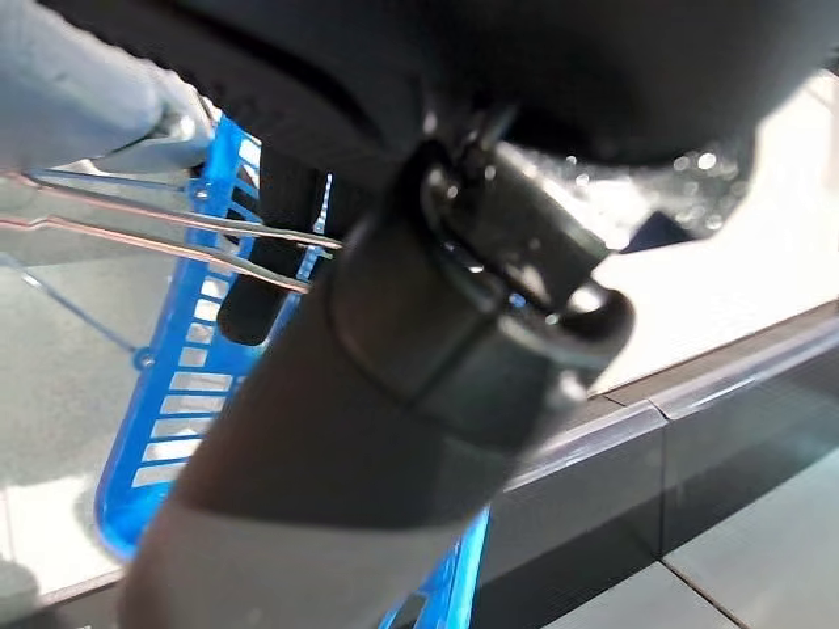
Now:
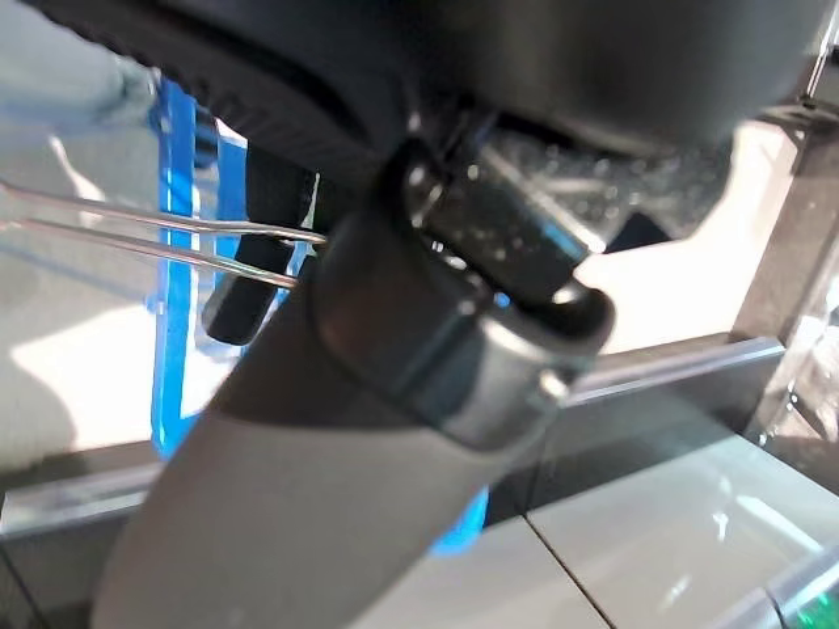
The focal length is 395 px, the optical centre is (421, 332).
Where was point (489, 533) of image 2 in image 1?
[624, 587]
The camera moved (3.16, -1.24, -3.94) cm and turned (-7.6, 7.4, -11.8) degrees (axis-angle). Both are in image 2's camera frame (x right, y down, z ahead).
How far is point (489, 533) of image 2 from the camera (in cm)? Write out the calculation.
In image 1: (624, 587)
Lens distortion: small
Without the rotation = (624, 587) rotated by (7.6, -7.4, 11.8) degrees = (508, 535)
Parallax in x = 508 − 489 = 19 px
Pixels from centre = 508 − 421 = 87 px
Depth = (focal length × move right − pixels from centre × move ahead) ÷ parallax = (395 × 3.16 − 87 × (-3.94)) ÷ 19 = (1248.2 − (-342.78)) ÷ 19 = 1590.98 ÷ 19 = 83.7 cm
